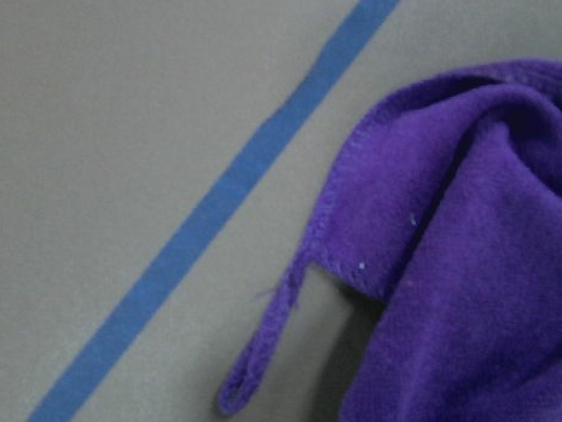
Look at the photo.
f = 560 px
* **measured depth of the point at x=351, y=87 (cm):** 17
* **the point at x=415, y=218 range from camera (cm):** 15
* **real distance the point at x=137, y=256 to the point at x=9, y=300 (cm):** 4
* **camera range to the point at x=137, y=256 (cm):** 17
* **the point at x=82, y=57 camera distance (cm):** 17
